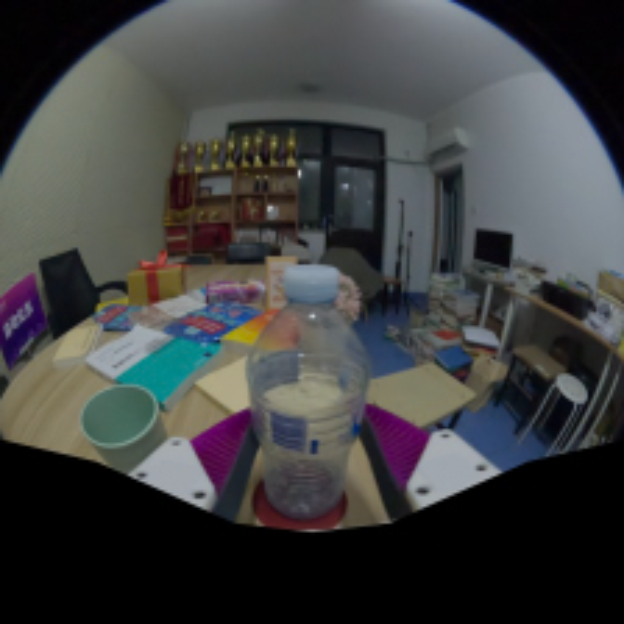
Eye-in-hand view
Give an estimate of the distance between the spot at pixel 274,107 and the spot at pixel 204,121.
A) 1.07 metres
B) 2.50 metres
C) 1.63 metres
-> A) 1.07 metres
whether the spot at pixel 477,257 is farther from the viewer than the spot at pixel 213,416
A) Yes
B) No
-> A) Yes
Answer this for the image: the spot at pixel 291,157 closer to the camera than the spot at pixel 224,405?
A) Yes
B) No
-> B) No
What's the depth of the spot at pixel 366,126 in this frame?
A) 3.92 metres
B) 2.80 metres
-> B) 2.80 metres
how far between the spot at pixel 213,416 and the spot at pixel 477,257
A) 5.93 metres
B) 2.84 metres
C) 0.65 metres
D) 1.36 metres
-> B) 2.84 metres
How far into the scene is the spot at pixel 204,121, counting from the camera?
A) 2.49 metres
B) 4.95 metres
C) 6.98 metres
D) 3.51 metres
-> A) 2.49 metres
